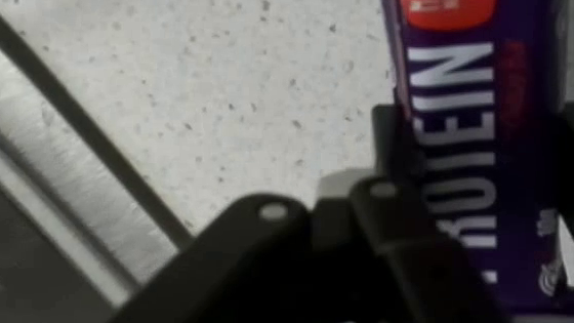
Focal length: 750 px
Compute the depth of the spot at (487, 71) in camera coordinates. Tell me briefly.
The camera depth at the spot at (487, 71) is 141 millimeters.
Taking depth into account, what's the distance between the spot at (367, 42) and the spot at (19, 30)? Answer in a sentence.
The spot at (19, 30) lies at a distance from the spot at (367, 42) of about 111 millimeters.
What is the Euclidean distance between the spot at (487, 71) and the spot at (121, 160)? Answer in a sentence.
The spot at (487, 71) and the spot at (121, 160) sit about 157 millimeters from each other.
